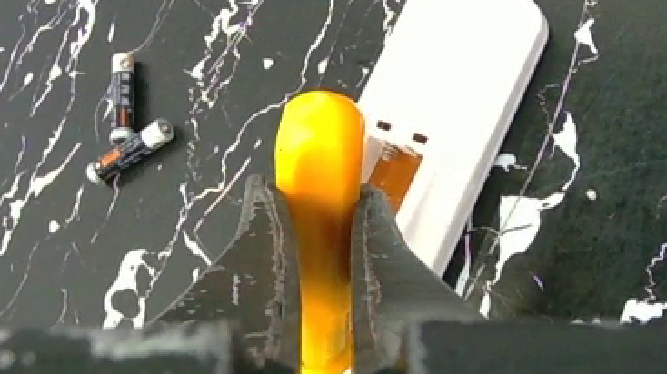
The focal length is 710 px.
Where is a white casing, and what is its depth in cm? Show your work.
Position in the image: (449, 80)
Edges: (366, 84), (500, 143)
Size in the image = √((500 − 366)² + (143 − 84)²) = 146 px
Real size ≈ 4.8 cm
Depth = focal length × real size / size in the image = 710 × 4.8 / 146 = 23.3 cm
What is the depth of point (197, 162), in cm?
28.6
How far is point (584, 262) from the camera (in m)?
0.20
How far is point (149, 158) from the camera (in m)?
0.30
